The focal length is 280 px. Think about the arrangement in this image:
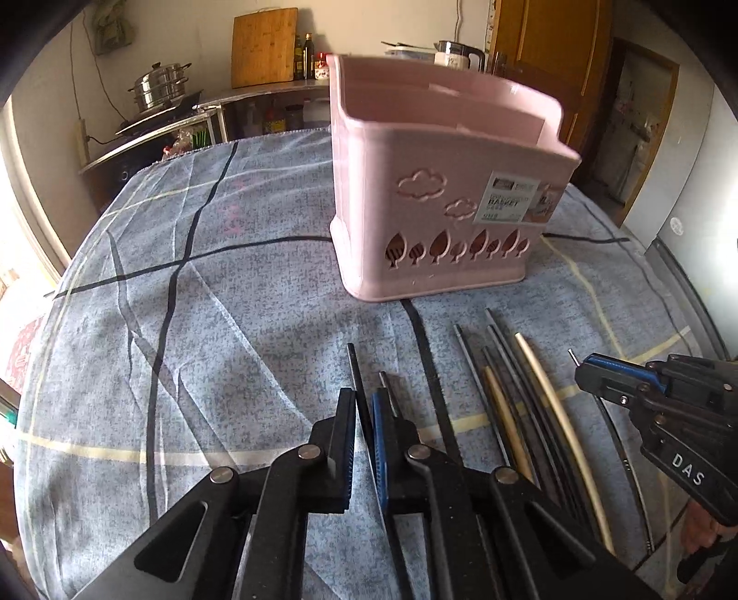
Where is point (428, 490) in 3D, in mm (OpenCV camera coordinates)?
(17, 44, 64)

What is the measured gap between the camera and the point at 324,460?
0.252ft

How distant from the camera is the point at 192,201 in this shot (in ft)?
0.818

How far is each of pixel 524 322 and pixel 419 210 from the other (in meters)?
0.106

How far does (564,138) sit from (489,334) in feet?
5.799

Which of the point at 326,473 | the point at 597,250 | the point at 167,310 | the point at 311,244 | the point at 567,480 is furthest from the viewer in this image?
the point at 597,250

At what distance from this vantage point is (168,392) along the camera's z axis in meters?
0.132

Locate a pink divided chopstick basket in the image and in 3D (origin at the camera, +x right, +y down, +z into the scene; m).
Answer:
[438,208], at (0.038, -0.059, 0.136)

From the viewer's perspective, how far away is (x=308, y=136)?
14.11 inches

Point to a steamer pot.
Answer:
(159, 88)

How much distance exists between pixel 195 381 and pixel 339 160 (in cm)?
15.2

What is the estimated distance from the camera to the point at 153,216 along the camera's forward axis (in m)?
0.237

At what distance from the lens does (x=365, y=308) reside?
0.568 ft

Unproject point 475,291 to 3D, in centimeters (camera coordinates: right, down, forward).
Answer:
(7.6, -2.2, 18.7)

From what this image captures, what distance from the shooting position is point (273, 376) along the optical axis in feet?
0.469

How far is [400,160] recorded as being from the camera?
109mm

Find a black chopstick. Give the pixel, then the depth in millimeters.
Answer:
(355,369), 147 millimeters

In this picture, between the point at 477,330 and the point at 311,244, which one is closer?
the point at 477,330

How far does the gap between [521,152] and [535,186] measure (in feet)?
0.099

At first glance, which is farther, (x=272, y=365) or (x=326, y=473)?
(x=272, y=365)

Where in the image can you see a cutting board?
[263, 46]
